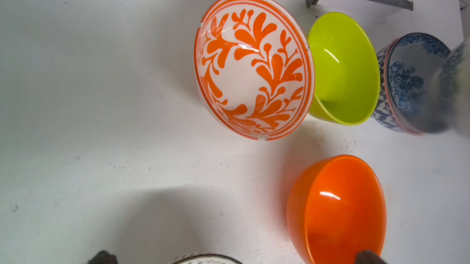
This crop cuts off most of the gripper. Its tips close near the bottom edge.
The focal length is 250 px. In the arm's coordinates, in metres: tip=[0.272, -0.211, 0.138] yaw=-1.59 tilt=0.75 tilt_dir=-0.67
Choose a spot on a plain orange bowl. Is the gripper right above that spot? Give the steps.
Plain orange bowl: pixel (335, 211)
Going straight down, the gripper lands at: (162, 203)
Gap right in the image ≈ 0.184 m
Gap up in the image ≈ -0.022 m
Image right, in the arm's axes = (cos(yaw), sin(yaw)) = (cos(-1.59), sin(-1.59)) = (-0.019, -1.000)
Image up, in the arm's axes = (-sin(yaw), cos(yaw)) = (1.000, -0.019)
Move = gap right · image right + gap up · image up = 0.184 · (-0.019, -1.000) + (-0.022) · (1.000, -0.019) = (-0.025, -0.184) m
Target = tip + move = (0.272, -0.211) + (-0.025, -0.184) = (0.247, -0.395) m
Distance to move = √((-0.025)² + (-0.184)²) = 0.186 m
Lined up (within 0.02 m)? 0.186 ≥ 0.02, so no
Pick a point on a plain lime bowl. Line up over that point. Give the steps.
Plain lime bowl: pixel (347, 75)
Going straight down, the gripper lands at: (162, 203)
Gap right in the image ≈ 0.211 m
Gap up in the image ≈ 0.125 m
Image right, in the arm's axes = (cos(yaw), sin(yaw)) = (cos(-1.59), sin(-1.59)) = (-0.019, -1.000)
Image up, in the arm's axes = (-sin(yaw), cos(yaw)) = (1.000, -0.019)
Move = gap right · image right + gap up · image up = 0.211 · (-0.019, -1.000) + 0.125 · (1.000, -0.019) = (0.121, -0.213) m
Target = tip + move = (0.272, -0.211) + (0.121, -0.213) = (0.393, -0.424) m
Distance to move = √(0.121² + (-0.213)²) = 0.245 m
Lined up before the move (within 0.02 m)? 0.245 ≥ 0.02, so no
